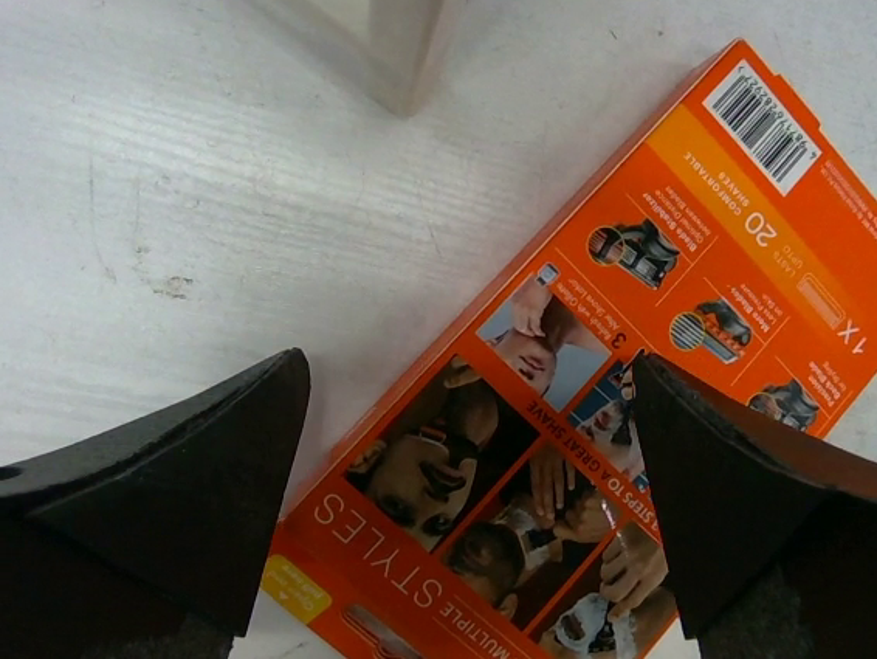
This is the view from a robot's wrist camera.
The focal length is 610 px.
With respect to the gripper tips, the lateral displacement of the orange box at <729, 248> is 0.068 m to the right.
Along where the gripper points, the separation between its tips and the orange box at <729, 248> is 0.032 m.
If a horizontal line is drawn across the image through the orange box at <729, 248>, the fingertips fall below it.
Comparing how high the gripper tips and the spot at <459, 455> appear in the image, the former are higher.
